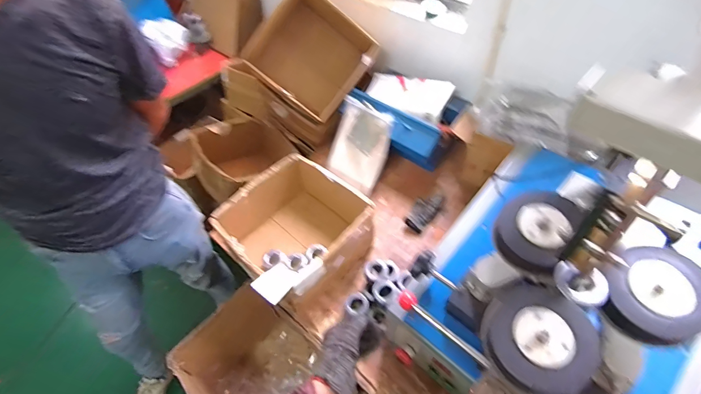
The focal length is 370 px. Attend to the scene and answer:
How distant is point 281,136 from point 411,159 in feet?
1.807

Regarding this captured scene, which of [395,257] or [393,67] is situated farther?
[393,67]

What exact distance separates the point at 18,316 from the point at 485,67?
2188 millimetres

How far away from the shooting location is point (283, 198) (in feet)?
3.677

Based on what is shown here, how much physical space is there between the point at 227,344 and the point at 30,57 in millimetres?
834

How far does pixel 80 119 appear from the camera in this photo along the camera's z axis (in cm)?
65.9

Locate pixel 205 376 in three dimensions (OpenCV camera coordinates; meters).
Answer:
(-0.419, 0.517, 1.057)

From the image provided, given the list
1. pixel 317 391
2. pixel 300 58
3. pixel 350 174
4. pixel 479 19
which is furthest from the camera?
pixel 300 58

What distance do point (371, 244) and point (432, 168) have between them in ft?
1.120

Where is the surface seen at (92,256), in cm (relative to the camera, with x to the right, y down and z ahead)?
(-60.6, 13.9, 85.9)

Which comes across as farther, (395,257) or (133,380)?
(133,380)

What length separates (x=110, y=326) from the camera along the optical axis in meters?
1.083

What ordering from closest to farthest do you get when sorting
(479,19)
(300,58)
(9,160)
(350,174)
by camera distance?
(9,160)
(479,19)
(350,174)
(300,58)

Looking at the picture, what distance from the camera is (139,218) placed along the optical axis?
82.6 centimetres

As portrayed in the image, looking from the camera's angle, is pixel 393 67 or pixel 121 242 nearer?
pixel 121 242

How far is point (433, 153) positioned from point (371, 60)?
35.7 centimetres

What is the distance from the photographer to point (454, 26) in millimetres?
1085

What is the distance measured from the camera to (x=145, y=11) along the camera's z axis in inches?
66.40

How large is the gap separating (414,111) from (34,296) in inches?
73.88

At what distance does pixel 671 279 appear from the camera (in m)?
0.495

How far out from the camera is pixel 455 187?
1.239m

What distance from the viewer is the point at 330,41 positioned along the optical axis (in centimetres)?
132.1

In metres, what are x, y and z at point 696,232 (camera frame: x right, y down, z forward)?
(0.685, 0.070, 0.725)
